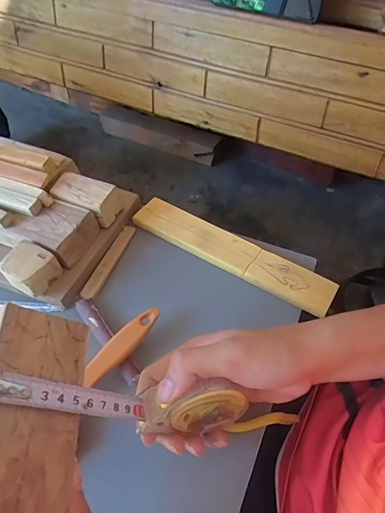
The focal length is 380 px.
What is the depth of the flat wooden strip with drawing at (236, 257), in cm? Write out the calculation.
Opposite edges: (142, 207), (331, 302)
Physical size ≈ 23.7 cm
Size in pixels = √((331 - 142)² + (302 - 207)²) = 212 px
Distance = focal length × physical size / size in pixels = 380 × 23.7 / 212 = 42.5 cm
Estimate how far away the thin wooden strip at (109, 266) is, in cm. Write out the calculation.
Opposite edges: (132, 226), (85, 299)
Physical size ≈ 9.5 cm
Size in pixels = √((132 - 85)² + (299 - 226)²) = 87 px
Distance = focal length × physical size / size in pixels = 380 × 9.5 / 87 = 41.5 cm
